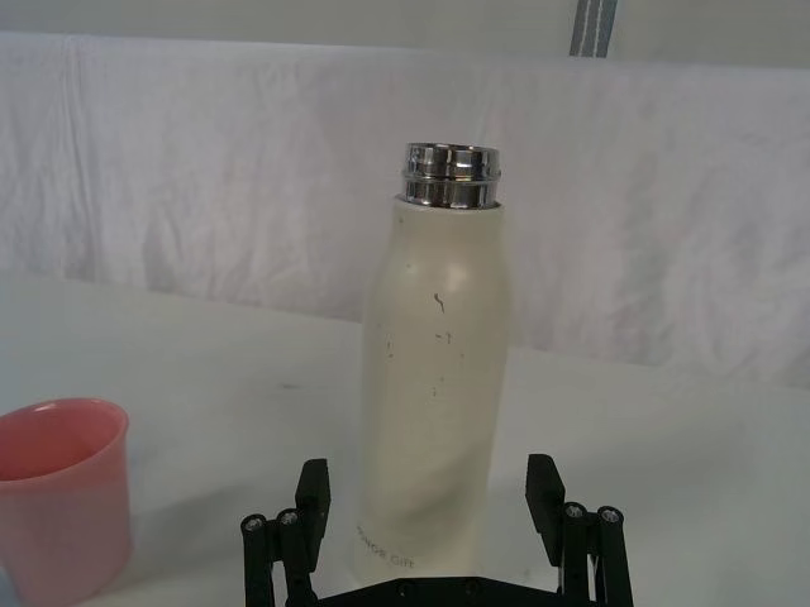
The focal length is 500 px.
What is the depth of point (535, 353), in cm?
56.1
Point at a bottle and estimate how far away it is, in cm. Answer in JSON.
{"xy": [437, 306], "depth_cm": 19.2}
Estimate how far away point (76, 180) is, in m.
0.696
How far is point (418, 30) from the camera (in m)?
0.744
